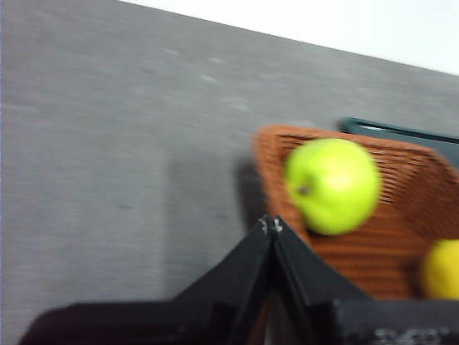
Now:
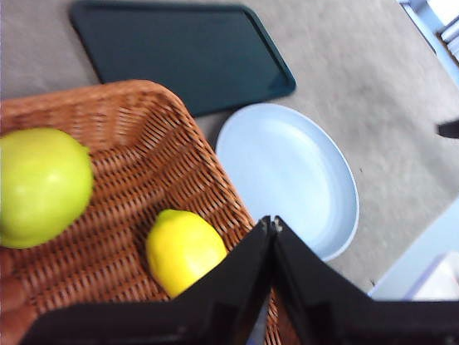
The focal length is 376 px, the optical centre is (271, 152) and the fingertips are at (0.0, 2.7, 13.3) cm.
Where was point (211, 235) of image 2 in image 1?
out of view
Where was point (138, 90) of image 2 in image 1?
[409, 147]
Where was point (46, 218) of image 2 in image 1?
[347, 194]
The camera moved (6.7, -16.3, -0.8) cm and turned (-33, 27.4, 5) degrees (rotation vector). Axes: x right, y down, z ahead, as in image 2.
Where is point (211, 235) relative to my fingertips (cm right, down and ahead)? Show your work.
Same point in image 1: out of view, so can't triangulate
Depth by eye ≈ 30.2 cm
Right of the camera = (x − centre x) × depth ÷ focal length = (211 − 271) × 30.2 ÷ 376 = -4.8 cm
Down from the camera = (y − centre y) × depth ÷ focal length = (235 − 152) × 30.2 ÷ 376 = 6.7 cm
Offset = (right, down, depth) − fingertips = (-4.8, 6.7, 30.2) − (0.0, 2.7, 13.3) = (-4.8, 4.0, 16.9) cm
If I closed now, would that point be between the fingertips? no
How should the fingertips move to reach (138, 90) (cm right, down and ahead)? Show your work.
Same point in image 1: (409, 147)
Lens distortion: small
Corrected for the turn = (409, 147) rotated by (33, -27.4, -5) degrees = (214, -102)
Parallax in y = -102 − 90 = -192 px
Pixels from centre = -102 − 152 = -254 px
Depth = (focal length × move down − pixels from centre × move ahead) ÷ parallax = (376 × (-16.3) − (-254) × (-0.8)) ÷ (-192) = (-6128.8 − 203.2) ÷ (-192) = -6332 ÷ (-192) = 33.0 cm
Right of the camera = (x − centre x) × depth ÷ focal length = (138 − 271) × 33.0 ÷ 376 = -11.7 cm
Down from the camera = (y − centre y) × depth ÷ focal length = (90 − 152) × 33.0 ÷ 376 = -5.4 cm
Offset = (right, down, depth) − fingertips = (-11.7, -5.4, 33.0) − (0.0, 2.7, 13.3) = (-11.7, -8.1, 19.7) cm
If I closed now, would that point be between the fingertips? no
